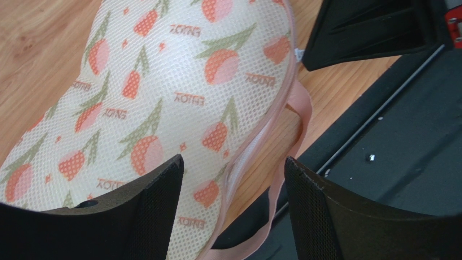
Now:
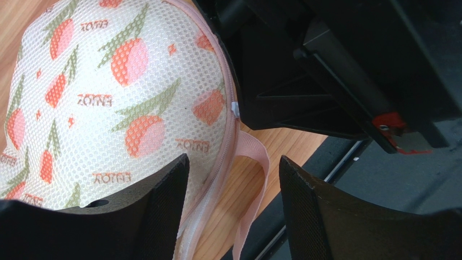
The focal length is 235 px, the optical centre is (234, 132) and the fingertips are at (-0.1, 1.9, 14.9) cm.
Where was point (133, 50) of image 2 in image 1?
out of view
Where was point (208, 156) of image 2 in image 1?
[273, 90]
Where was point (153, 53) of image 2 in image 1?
[236, 1]
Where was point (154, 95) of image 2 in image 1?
[234, 33]
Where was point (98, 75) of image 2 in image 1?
[190, 11]
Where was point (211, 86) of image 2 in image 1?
[281, 32]
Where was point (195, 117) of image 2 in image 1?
[265, 56]
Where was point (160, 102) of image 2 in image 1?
[238, 39]
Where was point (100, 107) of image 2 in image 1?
[189, 36]
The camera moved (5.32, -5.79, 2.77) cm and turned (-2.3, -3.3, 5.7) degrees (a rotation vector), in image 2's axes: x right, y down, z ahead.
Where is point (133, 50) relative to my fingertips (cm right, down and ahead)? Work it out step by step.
Same point in image 1: out of view, so can't triangulate
Depth by eye ≈ 14.5 cm
Right of the camera = (x − centre x) × depth / focal length = (133 − 234) × 14.5 / 235 = -6.2 cm
Down from the camera = (y − centre y) × depth / focal length = (50 − 132) × 14.5 / 235 = -5.1 cm
Offset = (right, down, depth) − fingertips = (-6.2, -5.1, 14.5) − (-0.1, 1.9, 14.9) = (-6.1, -7.0, -0.4) cm
Between the fingers? no
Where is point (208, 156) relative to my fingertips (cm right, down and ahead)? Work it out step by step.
Same point in image 1: (273, 90)
Lens distortion: small
With the camera's turn undone = (273, 90) rotated by (2.3, 3.3, -5.7) degrees = (282, 75)
Shift in y = 75 − 156 = -81 px
Pixels from centre = 75 − 132 = -57 px
Depth = (focal length × move down − pixels from centre × move ahead) / shift = (235 × (-5.79) − (-57) × 2.77) / (-81) = (-1360.65 − (-157.89)) / (-81) = -1202.76 / (-81) = 14.8 cm
Right of the camera = (x − centre x) × depth / focal length = (208 − 234) × 14.8 / 235 = -1.6 cm
Down from the camera = (y − centre y) × depth / focal length = (156 − 132) × 14.8 / 235 = 1.5 cm
Offset = (right, down, depth) − fingertips = (-1.6, 1.5, 14.8) − (-0.1, 1.9, 14.9) = (-1.5, -0.4, -0.1) cm
Between the fingers? yes
